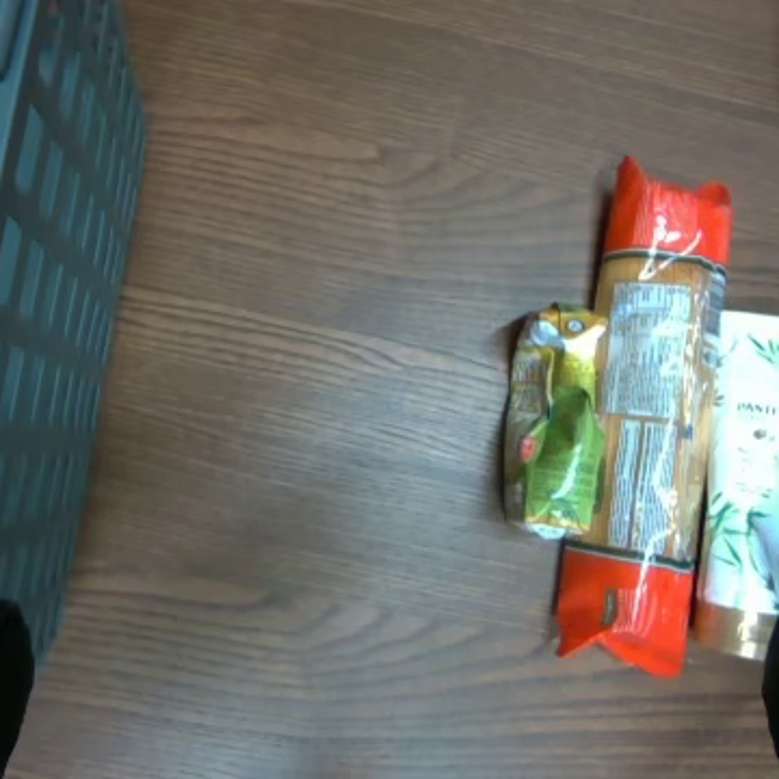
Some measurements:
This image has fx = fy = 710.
<question>What would the coordinates of the packet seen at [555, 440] be in the camera's reference frame (x right, y down, z forward), in centimetres?</question>
<answer>(9.2, 2.7, 39.1)</answer>
<question>quick one: x, y, z of the tube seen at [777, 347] from the camera in centimetres? axes x right, y down, z forward.</question>
<answer>(24.5, -2.8, 44.1)</answer>
